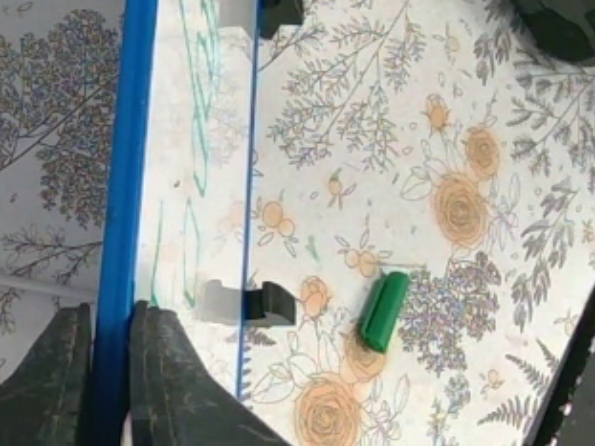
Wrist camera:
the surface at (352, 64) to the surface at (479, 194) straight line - 4.2 in
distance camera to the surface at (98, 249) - 13.2 in
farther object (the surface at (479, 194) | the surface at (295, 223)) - the surface at (479, 194)
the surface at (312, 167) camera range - 16.4 in
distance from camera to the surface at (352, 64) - 17.6 in
